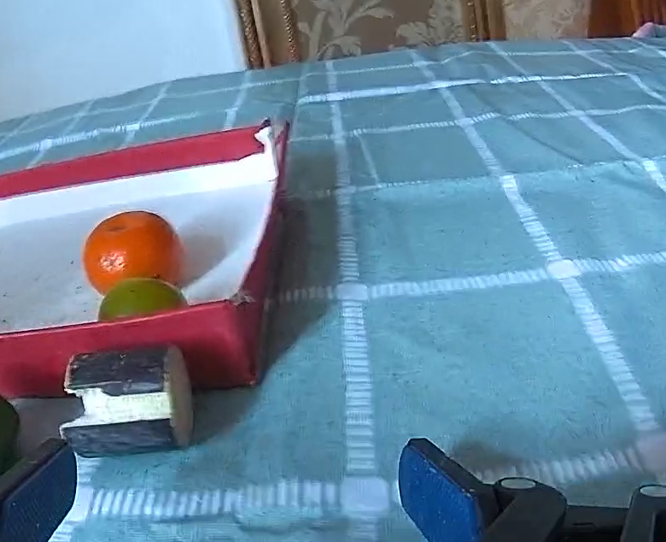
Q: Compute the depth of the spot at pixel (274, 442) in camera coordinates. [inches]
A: 7.6 inches
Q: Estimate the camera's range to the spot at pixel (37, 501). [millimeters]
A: 101 millimeters
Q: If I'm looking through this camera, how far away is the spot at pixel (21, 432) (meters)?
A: 0.206 meters
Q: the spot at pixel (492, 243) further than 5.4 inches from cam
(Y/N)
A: Y
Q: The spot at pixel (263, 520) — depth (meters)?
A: 0.167 meters
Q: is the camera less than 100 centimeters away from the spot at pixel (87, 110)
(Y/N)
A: Y
